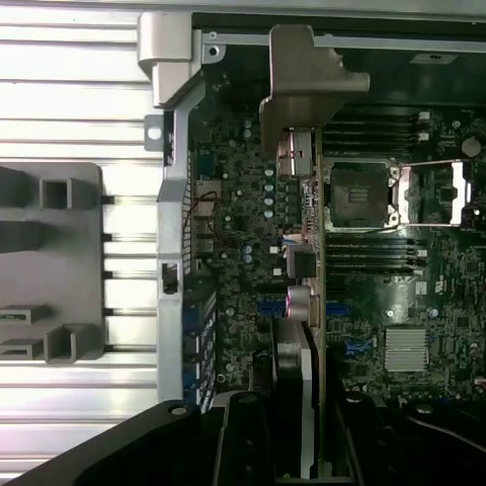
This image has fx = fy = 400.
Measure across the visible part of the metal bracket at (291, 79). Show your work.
True span ≈ 2.8 cm
Edges: (269, 48), (324, 124)
Apparent span = √((324 - 269)² + (124 - 48)²) = 94 px
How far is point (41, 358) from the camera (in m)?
0.405
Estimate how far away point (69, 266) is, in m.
0.416
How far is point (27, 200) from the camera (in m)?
0.410
